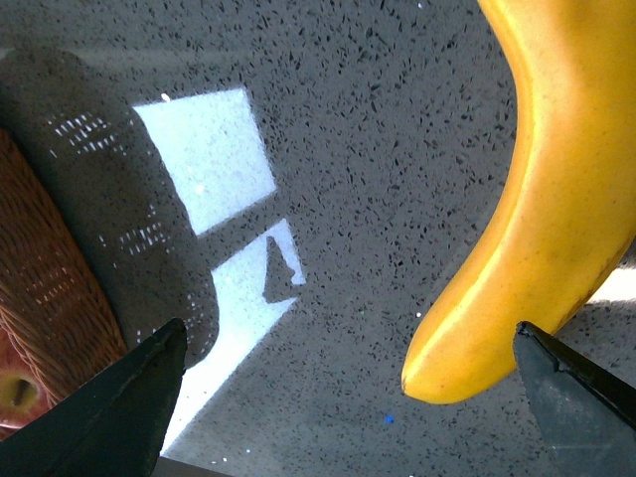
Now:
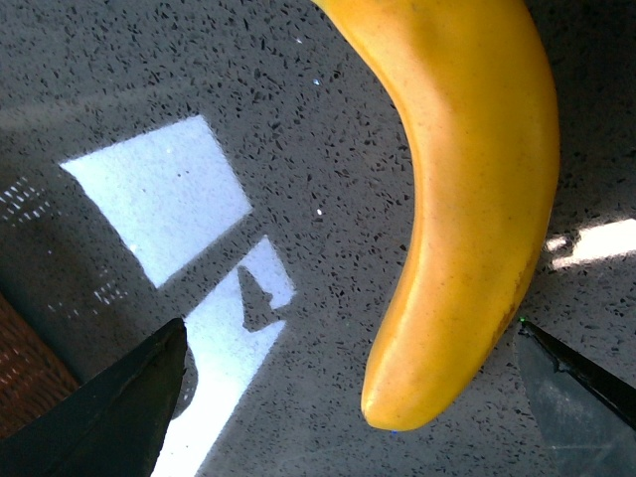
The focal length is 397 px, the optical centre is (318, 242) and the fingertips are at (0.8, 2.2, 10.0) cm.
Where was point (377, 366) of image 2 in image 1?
[432, 333]
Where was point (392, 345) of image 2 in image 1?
[454, 314]
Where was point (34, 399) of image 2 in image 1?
[74, 319]
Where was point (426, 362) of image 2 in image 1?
[488, 334]
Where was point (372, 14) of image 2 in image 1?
out of view
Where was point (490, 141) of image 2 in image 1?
[616, 121]
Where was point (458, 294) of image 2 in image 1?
[539, 271]
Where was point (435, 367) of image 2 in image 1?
[495, 341]
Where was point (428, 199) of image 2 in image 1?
[533, 172]
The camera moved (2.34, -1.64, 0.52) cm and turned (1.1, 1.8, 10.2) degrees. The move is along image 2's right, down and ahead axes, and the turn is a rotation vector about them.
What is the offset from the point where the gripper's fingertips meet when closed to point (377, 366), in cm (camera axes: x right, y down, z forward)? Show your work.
In image 1: (432, 333)
Lens distortion: small
Corrected for the turn = (432, 333) rotated by (-1.1, -1.8, -10.2) degrees = (434, 320)
Parallax in x = 434 - 377 = 57 px
Pixels from centre = 434 - 318 = 116 px
Depth = (focal length × move right - pixels from centre × move ahead) / parallax = (397 × 2.34 - 116 × 0.52) / 57 = (928.98 - 60.32) / 57 = 868.66 / 57 = 15.2 cm
Right of the camera = (x - centre x) × depth / focal length = (377 - 318) × 15.2 / 397 = 2.3 cm
Down from the camera = (y - centre y) × depth / focal length = (366 - 242) × 15.2 / 397 = 4.7 cm
Offset = (right, down, depth) - fingertips = (2.3, 4.7, 15.2) - (0.8, 2.2, 10.0) = (1.5, 2.5, 5.2) cm
Would closing now pinch that exact spot? no
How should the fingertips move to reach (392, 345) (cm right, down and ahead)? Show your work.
In image 1: (454, 314)
Lens distortion: small
Corrected for the turn = (454, 314) rotated by (-1.1, -1.8, -10.2) degrees = (452, 297)
Parallax in x = 452 - 392 = 60 px
Pixels from centre = 452 - 318 = 134 px
Depth = (focal length × move right - pixels from centre × move ahead) / parallax = (397 × 2.34 - 134 × 0.52) / 60 = (928.98 - 69.68) / 60 = 859.3 / 60 = 14.3 cm
Right of the camera = (x - centre x) × depth / focal length = (392 - 318) × 14.3 / 397 = 2.7 cm
Down from the camera = (y - centre y) × depth / focal length = (345 - 242) × 14.3 / 397 = 3.7 cm
Offset = (right, down, depth) - fingertips = (2.7, 3.7, 14.3) - (0.8, 2.2, 10.0) = (1.9, 1.5, 4.3) cm
Would closing now pinch that exact spot? no
